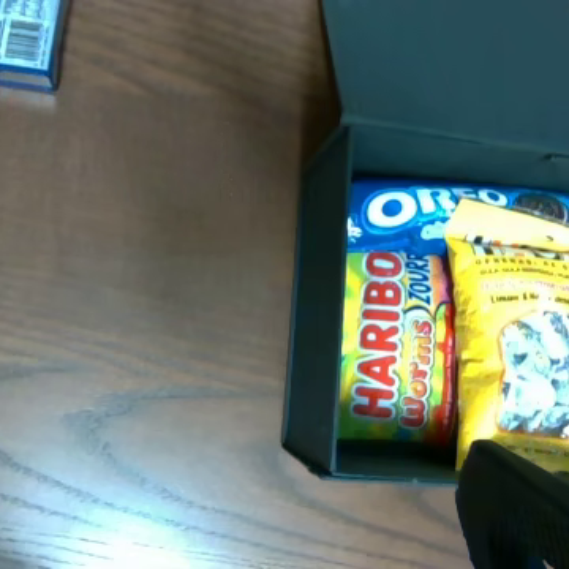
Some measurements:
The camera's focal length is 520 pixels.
Suppose I rotate this shot 90° counterclockwise to make it portrait. Will the yellow candy packet located at x=528, y=263 sit higher or lower in the frame than the blue Oreo packet located at x=399, y=207?
higher
In the camera image, is it false that the blue Oreo packet located at x=399, y=207 isn't on the yellow candy packet located at x=528, y=263's right?
no
